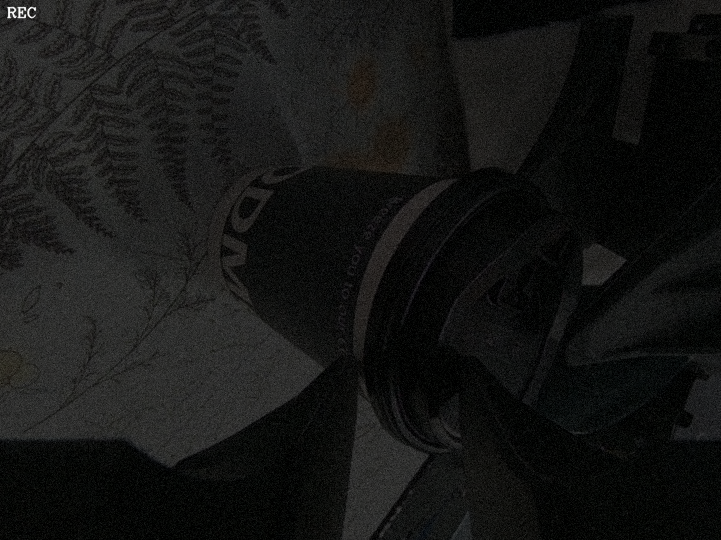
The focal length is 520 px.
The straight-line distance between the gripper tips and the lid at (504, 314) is 0.030 m.
